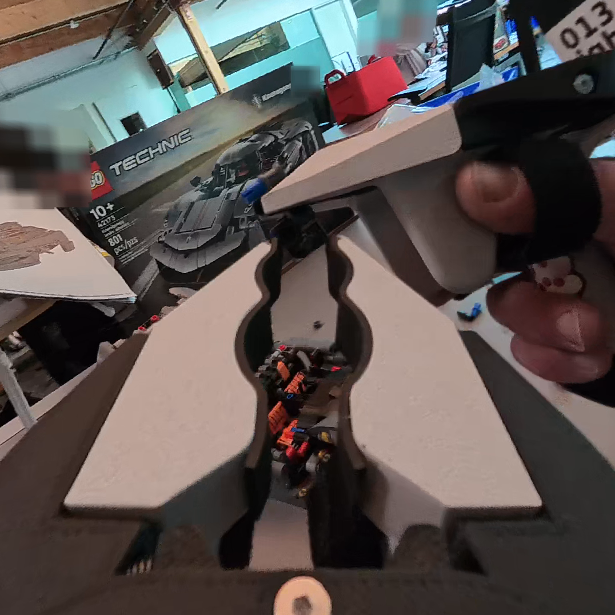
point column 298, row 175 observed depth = 147 mm
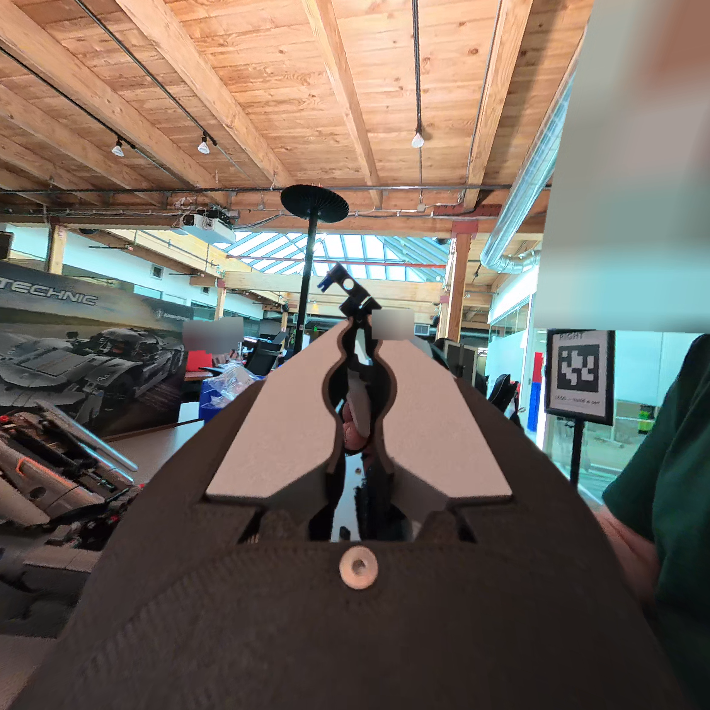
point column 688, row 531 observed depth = 248 mm
